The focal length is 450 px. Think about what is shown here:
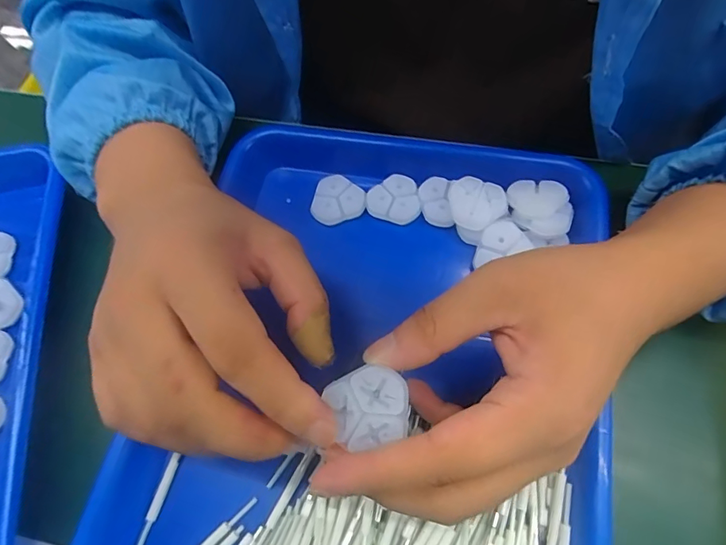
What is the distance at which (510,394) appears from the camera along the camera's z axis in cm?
15.8

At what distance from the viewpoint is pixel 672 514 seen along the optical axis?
0.242 meters

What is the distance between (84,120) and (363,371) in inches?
8.69

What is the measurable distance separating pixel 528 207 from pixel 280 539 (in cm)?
23.4

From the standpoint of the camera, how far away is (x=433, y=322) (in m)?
0.180

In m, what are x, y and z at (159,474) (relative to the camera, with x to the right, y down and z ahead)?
(-0.110, 0.110, 0.255)

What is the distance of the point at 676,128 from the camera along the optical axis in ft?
0.927

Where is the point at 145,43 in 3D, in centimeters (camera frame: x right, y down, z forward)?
(-13.6, -14.4, 29.5)

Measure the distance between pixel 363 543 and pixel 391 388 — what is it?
3.82 inches

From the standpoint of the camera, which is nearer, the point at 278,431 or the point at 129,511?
the point at 278,431

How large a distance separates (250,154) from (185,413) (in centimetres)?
20.5

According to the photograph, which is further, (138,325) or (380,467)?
(138,325)

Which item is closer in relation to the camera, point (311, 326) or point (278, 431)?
point (278, 431)

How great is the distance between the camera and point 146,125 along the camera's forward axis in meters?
0.266

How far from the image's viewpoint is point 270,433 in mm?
181

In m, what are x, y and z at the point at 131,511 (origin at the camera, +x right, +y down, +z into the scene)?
(-0.119, 0.124, 0.244)

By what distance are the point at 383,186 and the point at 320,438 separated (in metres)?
0.185

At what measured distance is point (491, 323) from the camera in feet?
0.581

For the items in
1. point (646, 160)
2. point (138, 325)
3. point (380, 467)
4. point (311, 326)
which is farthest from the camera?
point (646, 160)

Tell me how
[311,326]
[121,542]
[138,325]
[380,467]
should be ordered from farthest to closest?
[121,542] > [311,326] > [138,325] > [380,467]

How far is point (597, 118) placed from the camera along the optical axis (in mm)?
272

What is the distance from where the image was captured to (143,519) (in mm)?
247

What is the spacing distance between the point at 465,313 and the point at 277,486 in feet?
0.489
